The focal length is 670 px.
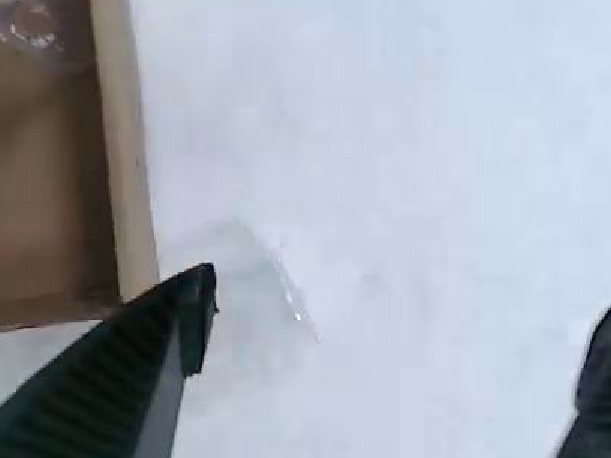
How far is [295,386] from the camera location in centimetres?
26.9

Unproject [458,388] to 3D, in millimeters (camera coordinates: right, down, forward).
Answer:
(60, 63, 273)

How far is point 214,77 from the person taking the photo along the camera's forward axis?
0.265 m

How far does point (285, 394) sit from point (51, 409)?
0.186 m

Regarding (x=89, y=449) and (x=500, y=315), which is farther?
(x=500, y=315)

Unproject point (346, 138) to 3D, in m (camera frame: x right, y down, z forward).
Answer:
(0.016, -0.036, 0.269)

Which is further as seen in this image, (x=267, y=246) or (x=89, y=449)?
(x=267, y=246)

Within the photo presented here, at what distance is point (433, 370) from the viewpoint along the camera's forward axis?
0.894 ft

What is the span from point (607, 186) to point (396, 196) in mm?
84

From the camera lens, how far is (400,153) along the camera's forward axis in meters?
0.270

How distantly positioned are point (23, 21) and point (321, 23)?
0.118 m

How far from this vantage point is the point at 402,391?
0.272 metres

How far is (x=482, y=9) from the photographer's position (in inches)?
10.68

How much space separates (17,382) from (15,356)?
1.0 centimetres

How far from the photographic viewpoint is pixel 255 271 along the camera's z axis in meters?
0.267

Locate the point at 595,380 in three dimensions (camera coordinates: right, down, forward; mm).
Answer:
(44, 23, 108)

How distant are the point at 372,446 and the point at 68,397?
0.199 meters

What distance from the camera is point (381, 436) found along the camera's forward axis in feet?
0.891

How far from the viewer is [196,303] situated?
120 mm

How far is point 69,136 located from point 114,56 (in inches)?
2.09

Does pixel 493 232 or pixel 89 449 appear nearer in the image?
pixel 89 449
